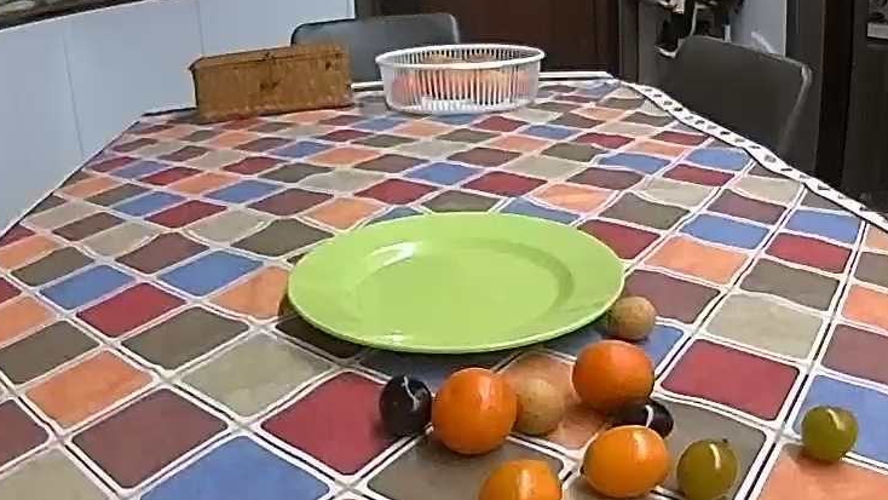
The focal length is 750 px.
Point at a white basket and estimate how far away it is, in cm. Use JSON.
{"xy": [461, 76], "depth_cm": 102.5}
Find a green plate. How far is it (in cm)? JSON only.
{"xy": [455, 280], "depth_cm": 51.2}
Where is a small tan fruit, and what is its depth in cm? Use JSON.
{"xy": [632, 319], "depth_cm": 42.2}
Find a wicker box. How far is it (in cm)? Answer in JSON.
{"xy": [271, 80], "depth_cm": 113.1}
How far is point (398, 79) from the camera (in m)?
1.066
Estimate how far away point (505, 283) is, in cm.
50.2
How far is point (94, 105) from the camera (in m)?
2.098
